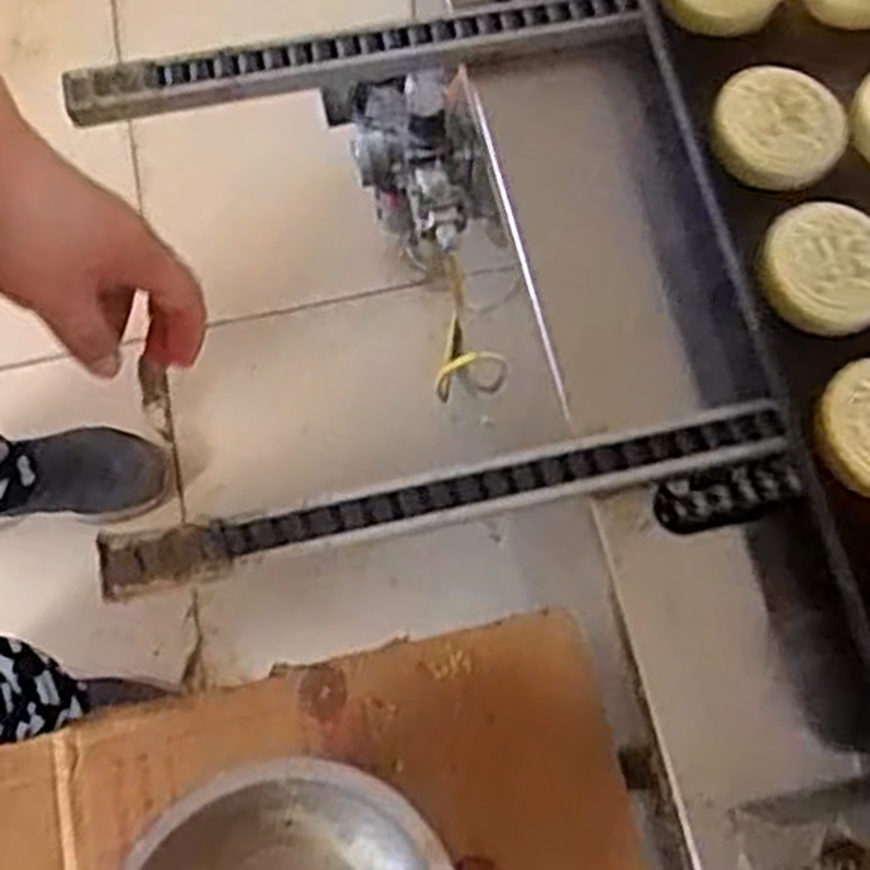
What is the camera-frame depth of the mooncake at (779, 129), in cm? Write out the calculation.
Edge pixels: (711, 131), (850, 131)
Real span parallel to the image plane ~ 8.0 cm
Span in the image = 850 - 711 = 139 px
Focal length ~ 1050 px
Distance = focal length * real span / span in the image = 1050 * 8.0 / 139 = 60.4 cm
